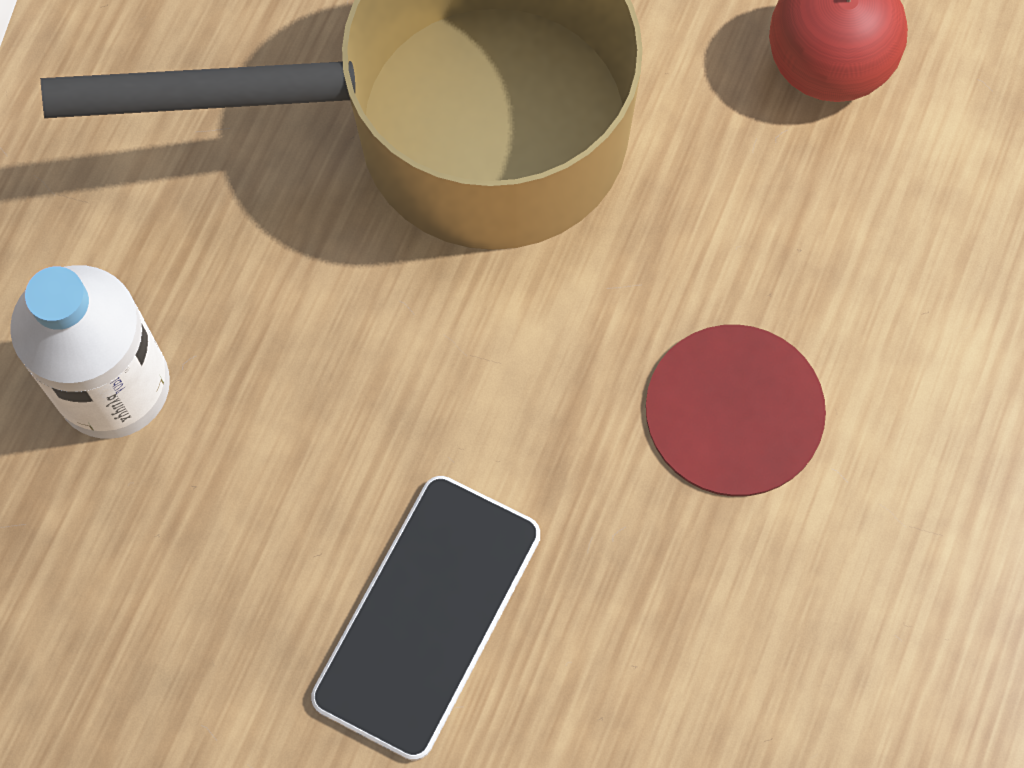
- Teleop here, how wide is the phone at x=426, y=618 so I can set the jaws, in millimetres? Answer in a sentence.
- The phone at x=426, y=618 measures 72 mm across.
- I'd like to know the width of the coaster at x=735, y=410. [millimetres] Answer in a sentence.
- The breadth of the coaster at x=735, y=410 is about 103 mm.
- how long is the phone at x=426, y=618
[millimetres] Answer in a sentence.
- Taking its longest dimension, the phone at x=426, y=618 measures about 150 mm.
